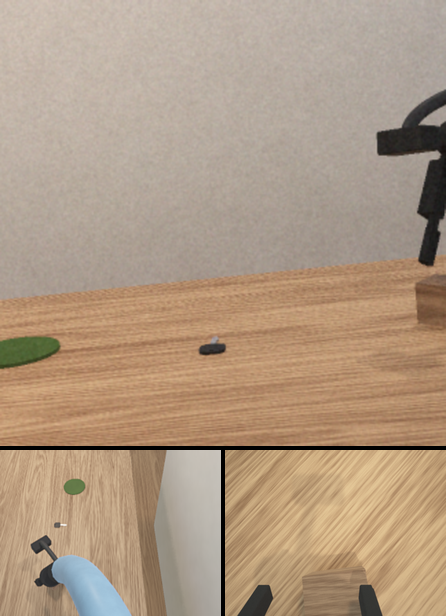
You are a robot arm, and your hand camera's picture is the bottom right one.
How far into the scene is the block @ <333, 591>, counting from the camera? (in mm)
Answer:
About 123 millimetres
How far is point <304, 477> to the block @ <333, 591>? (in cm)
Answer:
About 15.6 centimetres
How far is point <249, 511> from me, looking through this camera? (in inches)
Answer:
About 7.6 inches
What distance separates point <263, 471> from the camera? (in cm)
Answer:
About 20.1 centimetres
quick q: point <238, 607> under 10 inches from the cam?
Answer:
Yes
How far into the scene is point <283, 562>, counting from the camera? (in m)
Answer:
About 0.175 metres
